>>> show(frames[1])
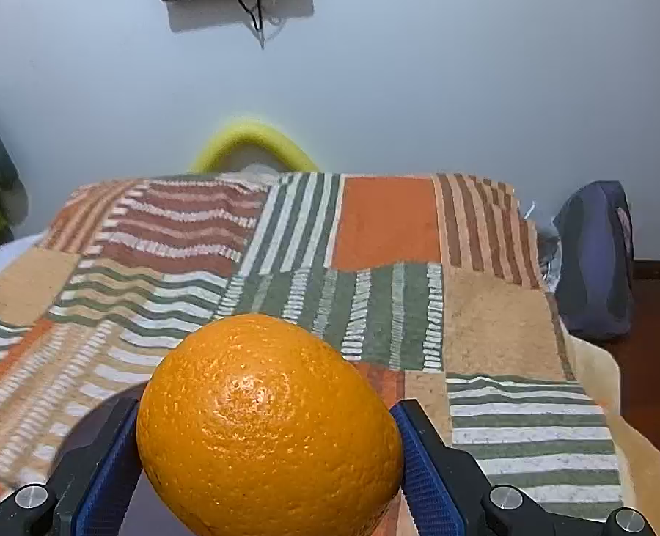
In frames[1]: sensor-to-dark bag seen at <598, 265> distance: 113.3 cm
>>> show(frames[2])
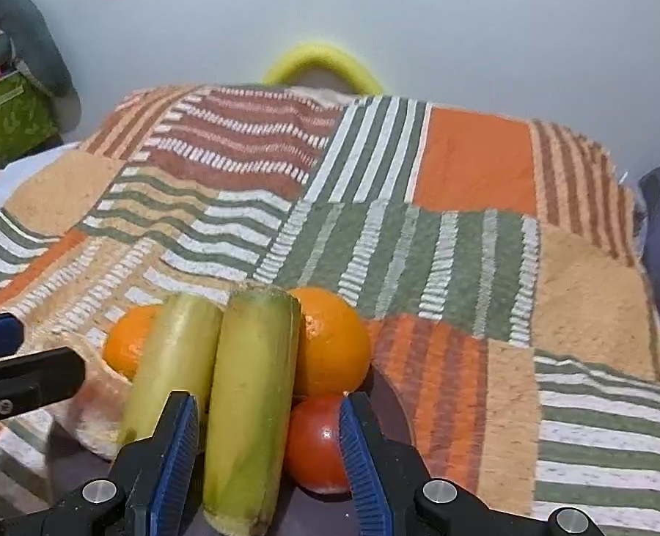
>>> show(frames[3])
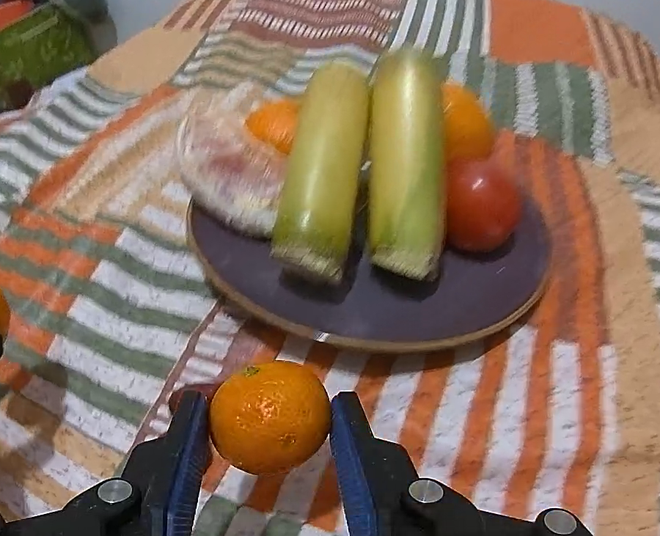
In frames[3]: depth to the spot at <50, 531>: 6.0 cm
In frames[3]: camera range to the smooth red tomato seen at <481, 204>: 20.8 cm
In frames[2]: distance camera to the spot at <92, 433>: 19.7 cm
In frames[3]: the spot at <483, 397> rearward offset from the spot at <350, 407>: 6.2 cm
